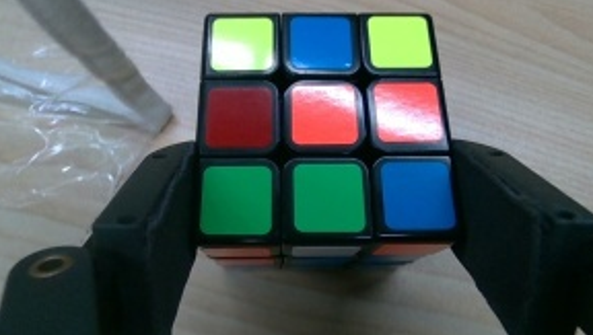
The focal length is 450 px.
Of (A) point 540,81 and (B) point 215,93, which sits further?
(A) point 540,81

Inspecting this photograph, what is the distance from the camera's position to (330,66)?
0.095m

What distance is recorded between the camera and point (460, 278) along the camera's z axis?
0.146 m

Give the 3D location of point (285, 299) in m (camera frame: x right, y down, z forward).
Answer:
(-0.004, 0.041, 0.142)

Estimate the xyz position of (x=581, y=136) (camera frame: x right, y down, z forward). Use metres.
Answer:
(0.104, -0.011, 0.165)

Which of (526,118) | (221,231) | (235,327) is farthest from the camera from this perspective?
(526,118)

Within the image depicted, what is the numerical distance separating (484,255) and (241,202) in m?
0.045

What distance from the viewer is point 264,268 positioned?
0.457 feet

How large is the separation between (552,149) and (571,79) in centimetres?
3.3

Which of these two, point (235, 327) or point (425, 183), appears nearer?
point (425, 183)

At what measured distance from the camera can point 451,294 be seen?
14.4 cm

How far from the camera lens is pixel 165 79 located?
16.8 centimetres

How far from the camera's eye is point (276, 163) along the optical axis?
0.090 meters

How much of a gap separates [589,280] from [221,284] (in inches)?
4.02

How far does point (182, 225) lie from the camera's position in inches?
3.15

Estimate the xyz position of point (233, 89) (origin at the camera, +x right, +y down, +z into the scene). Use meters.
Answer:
(-0.013, -0.017, 0.093)

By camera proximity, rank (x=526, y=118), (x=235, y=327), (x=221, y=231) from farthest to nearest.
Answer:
1. (x=526, y=118)
2. (x=235, y=327)
3. (x=221, y=231)

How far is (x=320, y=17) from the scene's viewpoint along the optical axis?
0.099 m

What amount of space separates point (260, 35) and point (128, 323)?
0.063 metres

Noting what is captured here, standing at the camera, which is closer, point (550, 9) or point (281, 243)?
point (281, 243)

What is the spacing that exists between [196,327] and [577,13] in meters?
0.191

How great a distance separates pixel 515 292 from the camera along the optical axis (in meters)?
0.074
